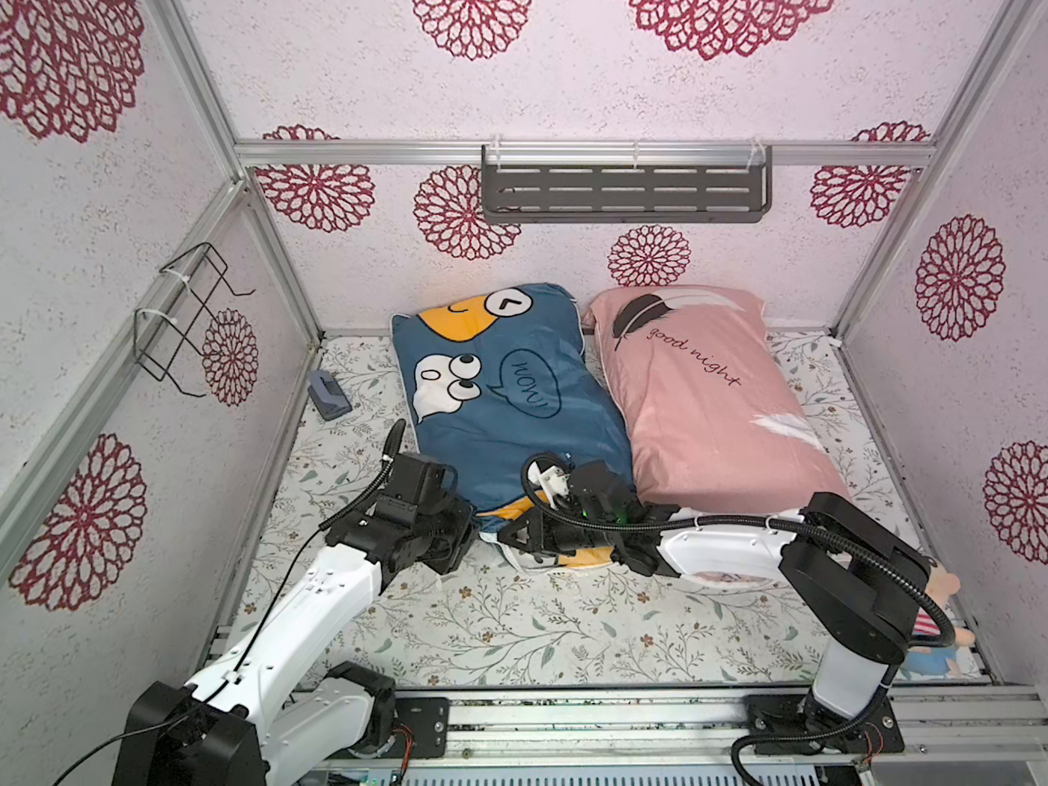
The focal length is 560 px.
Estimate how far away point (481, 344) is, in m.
1.101
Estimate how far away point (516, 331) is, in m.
1.113
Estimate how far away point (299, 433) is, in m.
1.075
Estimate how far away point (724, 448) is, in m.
0.873
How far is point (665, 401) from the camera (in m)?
0.944
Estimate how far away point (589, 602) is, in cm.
86.7
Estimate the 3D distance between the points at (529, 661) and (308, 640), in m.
0.416
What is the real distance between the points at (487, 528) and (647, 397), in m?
0.343
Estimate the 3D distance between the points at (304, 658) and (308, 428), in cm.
67.1
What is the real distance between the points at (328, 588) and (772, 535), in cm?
42.4
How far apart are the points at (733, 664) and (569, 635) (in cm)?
24.3
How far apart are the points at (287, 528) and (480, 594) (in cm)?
35.7
